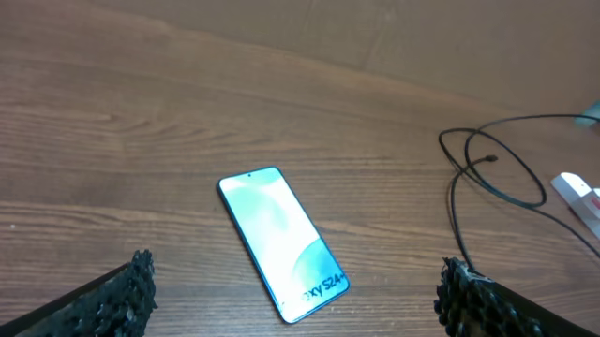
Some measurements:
1. How far is the point at (438,129) from where the picture was taken (cm)?
56.2 cm
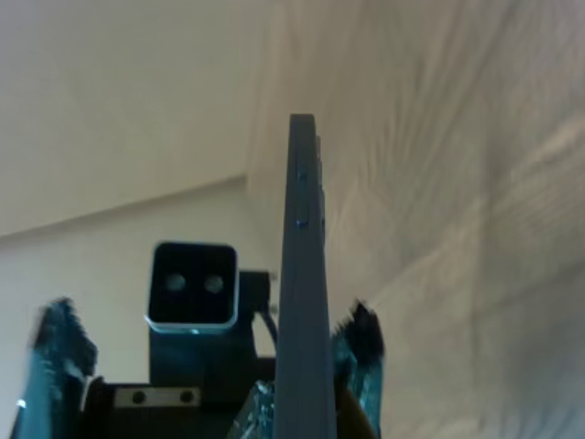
2. How far is the point at (305,0) from where the picture was taken (cm)?
53.4 cm
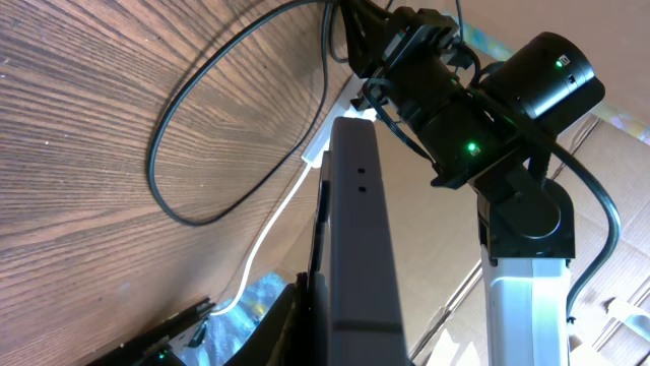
3. How far is the point at (478,120) from where the picture was taken (cm)?
26.4 cm
